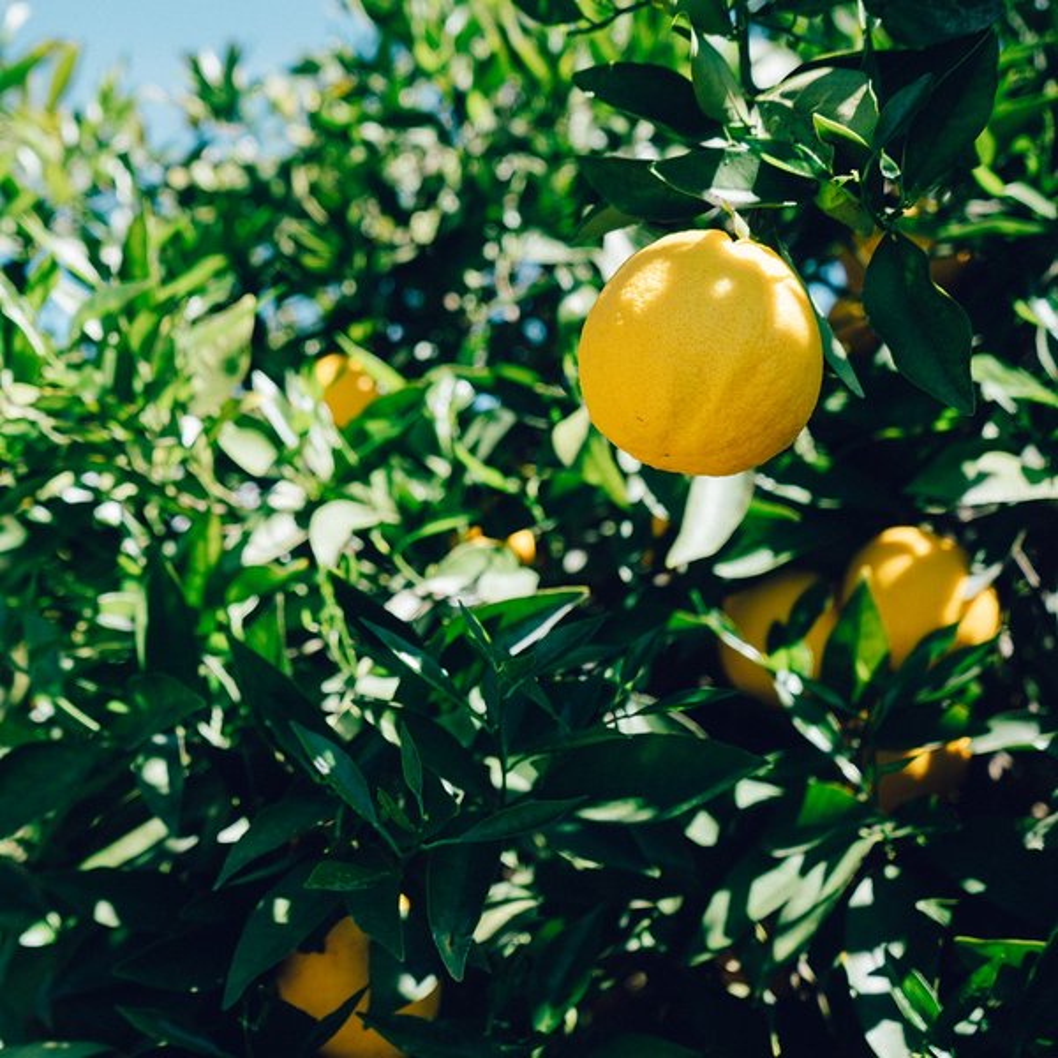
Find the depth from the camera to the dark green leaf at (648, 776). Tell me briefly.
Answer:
459 mm, roughly.
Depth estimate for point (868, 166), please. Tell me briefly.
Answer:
399 mm or so.
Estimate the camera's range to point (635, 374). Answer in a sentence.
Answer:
It's roughly 416 mm from the lens.
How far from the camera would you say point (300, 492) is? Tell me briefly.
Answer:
Approximately 613 mm.
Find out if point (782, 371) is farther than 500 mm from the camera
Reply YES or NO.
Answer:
NO
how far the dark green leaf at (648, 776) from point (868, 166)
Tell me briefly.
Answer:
Somewhere around 222 mm.
